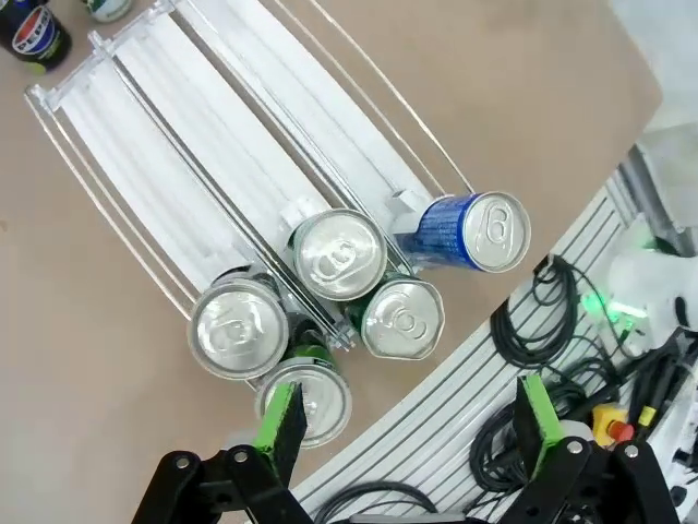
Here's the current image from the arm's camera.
### If the goal is to get the Pepsi can located at x=45, y=46 farther from the photo's vertical midline, should I tap its right or left side?
(1) left
(2) right
(2)

### If the image were flipped horizontally, which would be further left, the green can located at x=398, y=319 or the Pepsi can located at x=45, y=46?
(1) the Pepsi can
(2) the green can
(2)

### For a person standing where the camera is and facing the same way, which hand, left or right, is nearer to the blue Pocari Sweat can located at x=478, y=229?
(1) right
(2) left
(1)

